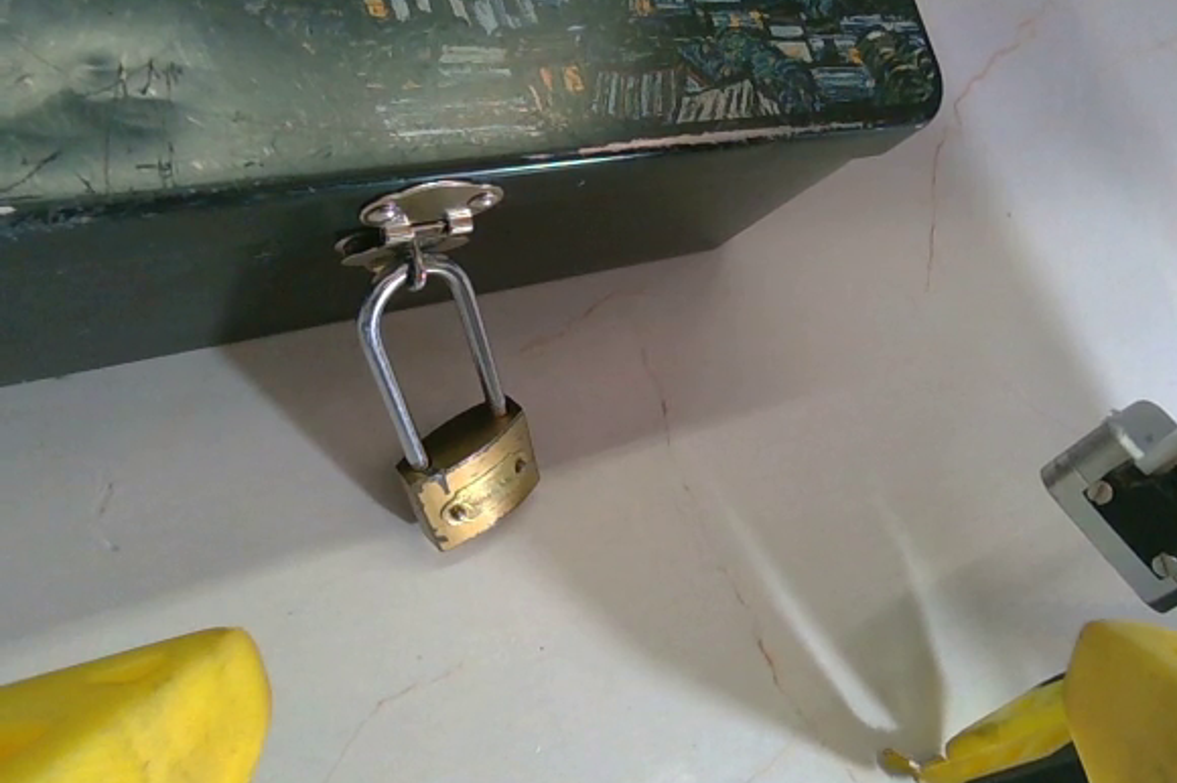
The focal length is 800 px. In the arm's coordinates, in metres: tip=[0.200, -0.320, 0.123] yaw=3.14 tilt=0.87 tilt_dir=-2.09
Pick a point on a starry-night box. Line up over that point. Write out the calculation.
Starry-night box: at (406, 5)
Spot straight below the gripper: (426, 634)
Error right in the picture ≈ -0.032 m
Error up in the picture ≈ 0.095 m
Picture right, in the arm's axes = (cos(yaw), sin(yaw)) = (cos(3.14), sin(3.14)) = (-1.000, 0.002)
Picture up, in the arm's axes = (-sin(yaw), cos(yaw)) = (-0.002, -1.000)
Move = error right × picture right + error up × picture up = -0.032 × (-1.000, 0.002) + 0.095 × (-0.002, -1.000) = (0.032, -0.095) m
Goal = tip + move = (0.200, -0.320) + (0.032, -0.095) = (0.232, -0.415) m
Length of the move = √(0.032² + (-0.095)²) = 0.100 m
Lined up already (within 0.02 m)? 0.100 ≥ 0.02, so no
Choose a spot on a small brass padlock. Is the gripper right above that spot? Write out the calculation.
Small brass padlock: at (469, 473)
Spot straight below the gripper: (426, 634)
Error right in the picture ≈ 0.001 m
Error up in the picture ≈ 0.034 m
Picture right, in the arm's axes = (cos(yaw), sin(yaw)) = (cos(3.14), sin(3.14)) = (-1.000, 0.002)
Picture up, in the arm's axes = (-sin(yaw), cos(yaw)) = (-0.002, -1.000)
Move = error right × picture right + error up × picture up = 0.001 × (-1.000, 0.002) + 0.034 × (-0.002, -1.000) = (-0.001, -0.034) m
Goal = tip + move = (0.200, -0.320) + (-0.001, -0.034) = (0.199, -0.354) m
Length of the move = √((-0.001)² + (-0.034)²) = 0.034 m
Lined up (within 0.02 m)? 0.034 ≥ 0.02, so no
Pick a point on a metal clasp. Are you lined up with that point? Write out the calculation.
Metal clasp: at (423, 220)
Spot straight below the gripper: (426, 634)
Error right in the picture ≈ -0.025 m
Error up in the picture ≈ 0.067 m
Picture right, in the arm's axes = (cos(yaw), sin(yaw)) = (cos(3.14), sin(3.14)) = (-1.000, 0.002)
Picture up, in the arm's axes = (-sin(yaw), cos(yaw)) = (-0.002, -1.000)
Move = error right × picture right + error up × picture up = -0.025 × (-1.000, 0.002) + 0.067 × (-0.002, -1.000) = (0.025, -0.067) m
Goal = tip + move = (0.200, -0.320) + (0.025, -0.067) = (0.225, -0.387) m
Length of the move = √(0.025² + (-0.067)²) = 0.072 m
Lined up (within 0.02 m)? 0.072 ≥ 0.02, so no
